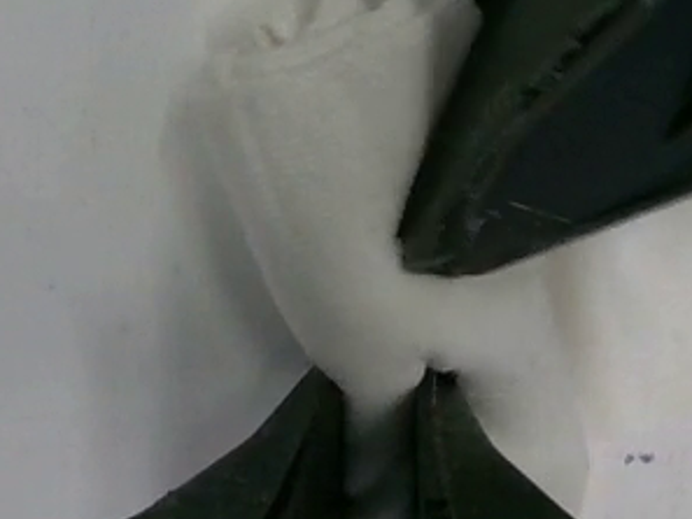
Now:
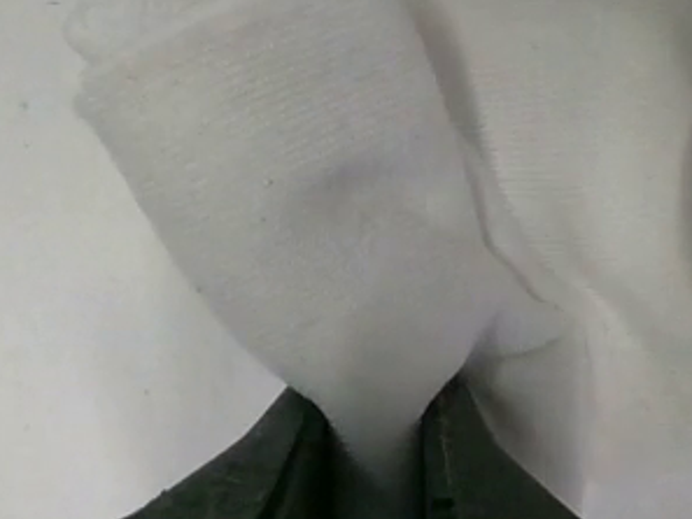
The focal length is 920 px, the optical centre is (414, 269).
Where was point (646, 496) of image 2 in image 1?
out of view
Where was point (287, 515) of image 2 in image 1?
on the gripper
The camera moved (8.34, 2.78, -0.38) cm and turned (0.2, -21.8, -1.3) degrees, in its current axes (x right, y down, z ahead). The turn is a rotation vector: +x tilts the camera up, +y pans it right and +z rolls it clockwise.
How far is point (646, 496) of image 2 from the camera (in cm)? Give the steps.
Match in image 1: out of view, so can't triangulate
Depth ≈ 16.5 cm
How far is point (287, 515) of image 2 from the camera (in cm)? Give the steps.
Match in image 1: it moves with the camera, so can't triangulate
Depth ≈ 8.7 cm
